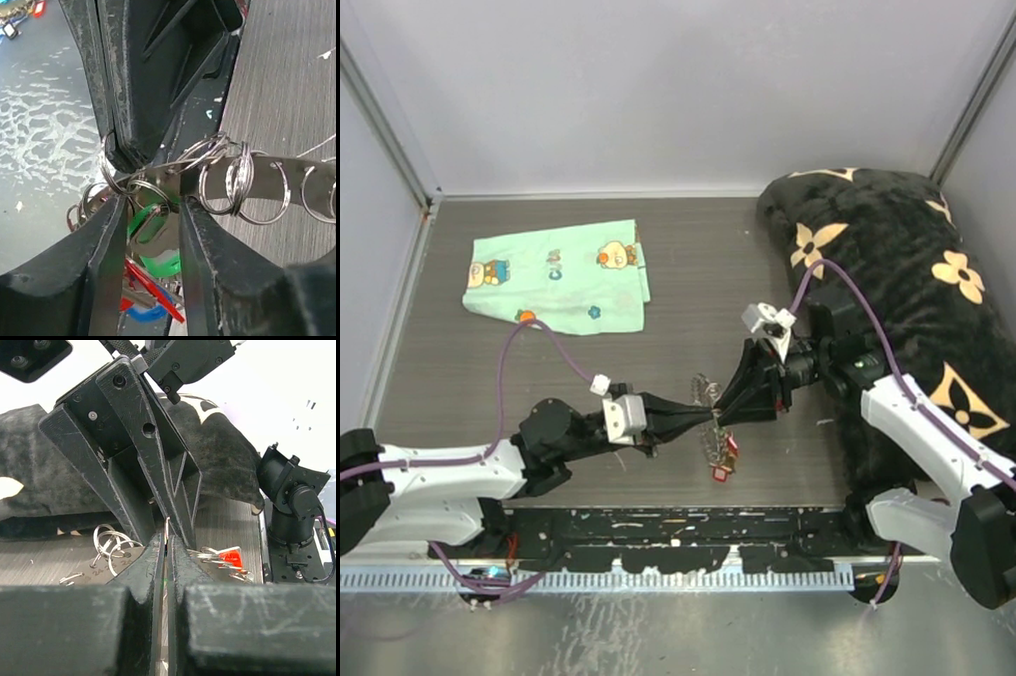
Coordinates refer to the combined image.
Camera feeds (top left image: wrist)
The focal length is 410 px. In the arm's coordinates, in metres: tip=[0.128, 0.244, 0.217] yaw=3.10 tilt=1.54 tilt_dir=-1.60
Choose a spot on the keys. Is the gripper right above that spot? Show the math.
Keys: pixel (156, 248)
Where the gripper would land: (156, 208)
Error right in the image ≈ -0.005 m
Error up in the image ≈ -0.011 m
Image right, in the arm's axes = (cos(yaw), sin(yaw)) = (cos(3.10), sin(3.10)) = (-0.999, 0.042)
Image up, in the arm's axes = (-sin(yaw), cos(yaw)) = (-0.042, -0.999)
Move = error right × image right + error up × image up = -0.005 × (-0.999, 0.042) + (-0.011) × (-0.042, -0.999) = (0.005, 0.011) m
Goal = tip + move = (0.128, 0.244) + (0.005, 0.011) = (0.133, 0.255) m
Length of the move = √(0.005² + 0.011²) = 0.012 m
Lined up (within 0.02 m)? 0.012 < 0.02, so yes
